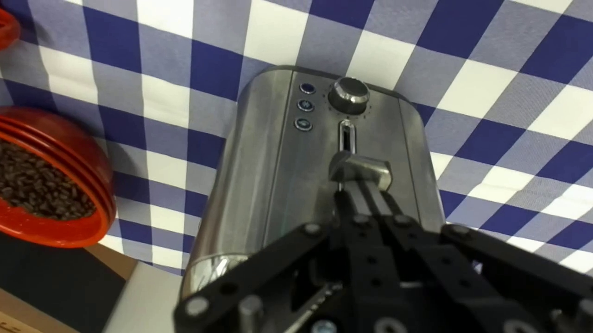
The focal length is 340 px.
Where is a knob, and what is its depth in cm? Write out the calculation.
Position in the image: (350, 94)
Edge pixels: (330, 89), (367, 102)
Span in the image = √((367 - 330)² + (102 - 89)²) = 39 px
Physical span ≈ 2.7 cm
Depth = focal length × physical span / span in the image = 340 × 2.7 / 39 = 23.5 cm
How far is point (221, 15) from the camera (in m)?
0.25
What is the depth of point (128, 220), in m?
0.43
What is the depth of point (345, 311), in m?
0.09
